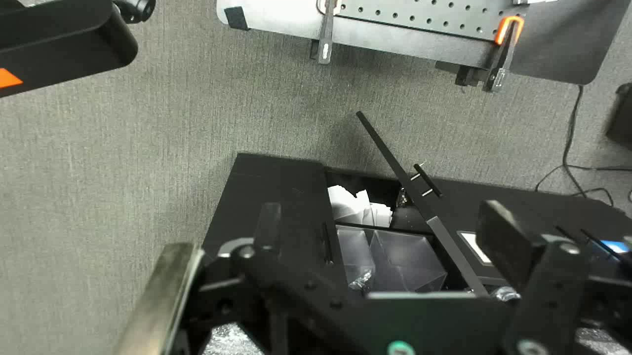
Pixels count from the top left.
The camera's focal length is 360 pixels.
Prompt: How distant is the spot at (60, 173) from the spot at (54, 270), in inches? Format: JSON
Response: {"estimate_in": 18.5}

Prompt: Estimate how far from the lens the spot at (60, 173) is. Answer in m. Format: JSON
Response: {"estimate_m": 1.385}

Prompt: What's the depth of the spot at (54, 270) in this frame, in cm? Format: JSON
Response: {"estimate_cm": 155.2}

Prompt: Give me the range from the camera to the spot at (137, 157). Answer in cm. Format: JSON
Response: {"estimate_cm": 138.5}

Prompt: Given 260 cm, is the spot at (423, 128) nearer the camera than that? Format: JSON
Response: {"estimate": true}

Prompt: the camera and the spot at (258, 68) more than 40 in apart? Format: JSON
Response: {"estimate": true}

